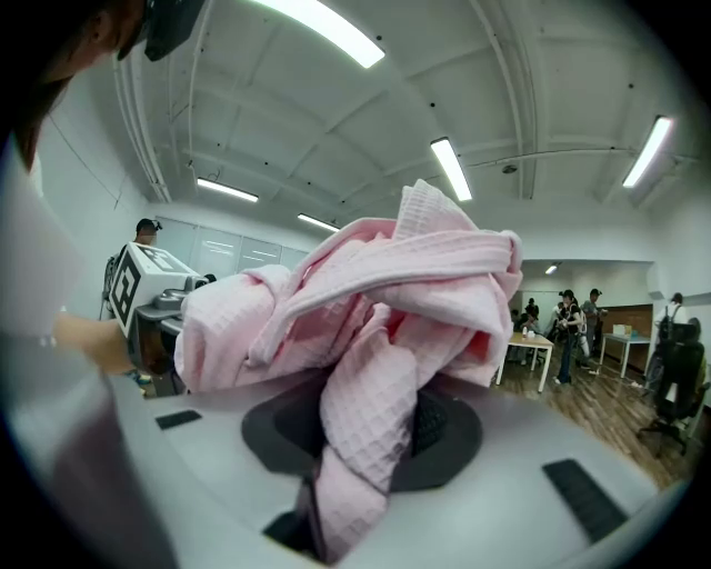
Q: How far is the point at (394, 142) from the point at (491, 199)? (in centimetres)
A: approximately 237.8 centimetres
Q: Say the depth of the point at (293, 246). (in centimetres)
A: approximately 466.5 centimetres
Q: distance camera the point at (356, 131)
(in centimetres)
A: approximately 219.1 centimetres
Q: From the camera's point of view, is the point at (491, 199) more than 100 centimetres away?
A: yes
